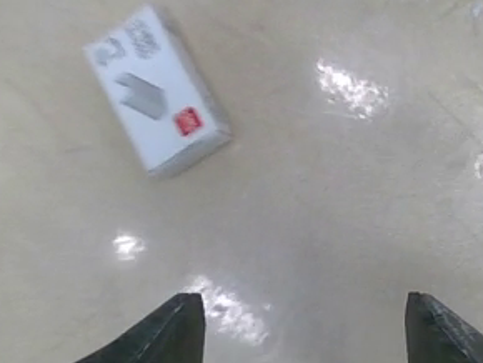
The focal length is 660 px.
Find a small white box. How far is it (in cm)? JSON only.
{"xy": [174, 124], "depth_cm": 23.0}
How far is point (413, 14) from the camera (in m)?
0.229
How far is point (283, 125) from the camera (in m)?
0.238
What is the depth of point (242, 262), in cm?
24.0
